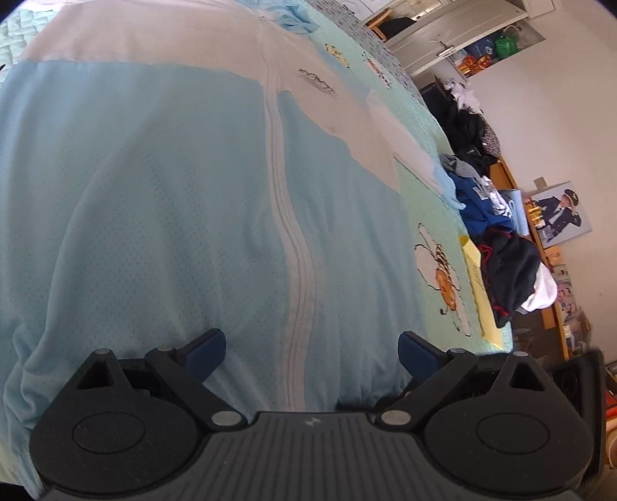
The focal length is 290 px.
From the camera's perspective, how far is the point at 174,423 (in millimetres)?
55

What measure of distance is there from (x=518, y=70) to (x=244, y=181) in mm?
3043

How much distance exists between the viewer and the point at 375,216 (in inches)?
11.88

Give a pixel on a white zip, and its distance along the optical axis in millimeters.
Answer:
(293, 247), 195 millimeters

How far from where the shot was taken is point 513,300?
612mm

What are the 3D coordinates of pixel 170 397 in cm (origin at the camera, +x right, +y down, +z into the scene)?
(-4.0, 3.7, 7.0)

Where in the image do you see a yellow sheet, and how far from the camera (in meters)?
(478,278), 0.611 meters

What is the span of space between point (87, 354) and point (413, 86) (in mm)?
1503

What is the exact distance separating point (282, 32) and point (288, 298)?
1.335ft

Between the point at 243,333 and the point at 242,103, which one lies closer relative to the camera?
the point at 243,333

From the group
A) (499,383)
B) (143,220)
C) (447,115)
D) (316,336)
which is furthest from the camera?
(447,115)

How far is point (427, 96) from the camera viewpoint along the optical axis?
166.4cm

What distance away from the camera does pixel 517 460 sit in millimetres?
37

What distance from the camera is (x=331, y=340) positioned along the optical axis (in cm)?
19.5

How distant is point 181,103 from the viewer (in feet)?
0.536

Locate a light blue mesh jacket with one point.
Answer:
(174, 200)

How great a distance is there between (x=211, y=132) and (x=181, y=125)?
2.3cm

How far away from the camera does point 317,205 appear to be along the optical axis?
9.11 inches

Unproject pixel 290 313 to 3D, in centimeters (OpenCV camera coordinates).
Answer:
(-1.3, 2.8, 17.6)

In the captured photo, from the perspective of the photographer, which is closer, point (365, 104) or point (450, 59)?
point (365, 104)
